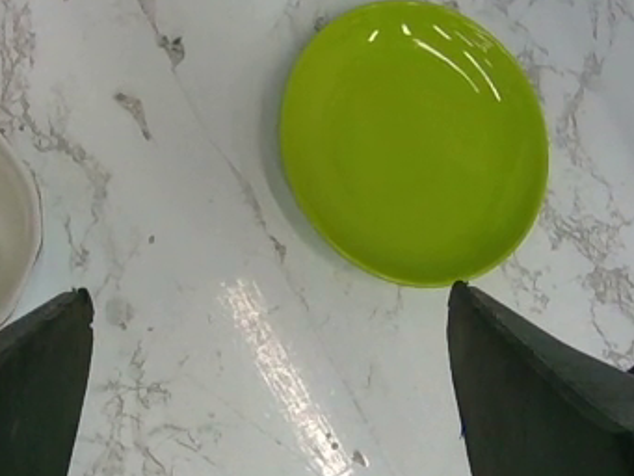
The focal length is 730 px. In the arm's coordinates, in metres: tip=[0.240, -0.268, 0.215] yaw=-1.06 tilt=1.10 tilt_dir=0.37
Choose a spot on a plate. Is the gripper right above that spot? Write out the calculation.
Plate: pixel (411, 129)
Where the gripper would land: (153, 341)
Error right in the picture ~ 0.130 m
Error up in the picture ~ 0.112 m
Picture right, in the arm's axes = (cos(yaw), sin(yaw)) = (cos(-1.06), sin(-1.06)) = (0.489, -0.872)
Picture up, in the arm's axes = (-sin(yaw), cos(yaw)) = (0.872, 0.489)
Move = error right * picture right + error up * picture up = 0.130 * (0.489, -0.872) + 0.112 * (0.872, 0.489) = (0.161, -0.059) m
Goal = tip + move = (0.240, -0.268) + (0.161, -0.059) = (0.401, -0.327) m
Distance to move = sqrt(0.161**2 + (-0.059)**2) = 0.171 m
Lined up (within 0.02 m)? 0.171 >= 0.02, so no
